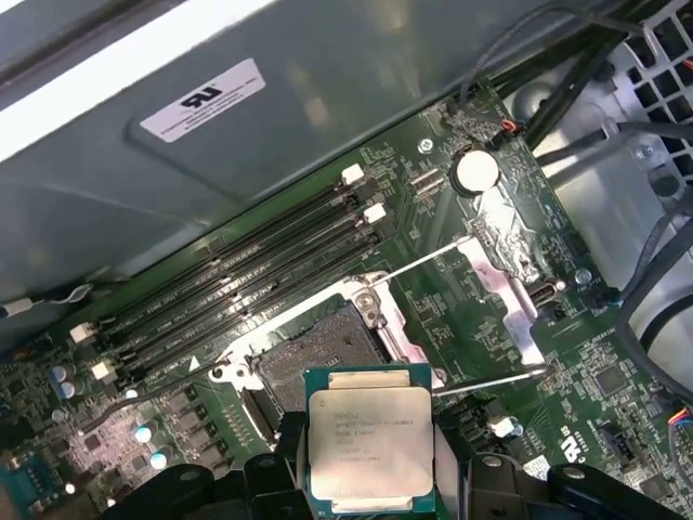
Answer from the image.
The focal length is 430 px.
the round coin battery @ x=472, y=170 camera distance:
0.207 meters.
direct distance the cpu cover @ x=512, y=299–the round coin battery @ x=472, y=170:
0.066 meters.
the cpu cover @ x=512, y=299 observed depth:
0.211 meters.
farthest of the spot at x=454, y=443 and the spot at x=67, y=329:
The spot at x=67, y=329.
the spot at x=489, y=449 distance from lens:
0.205 meters.
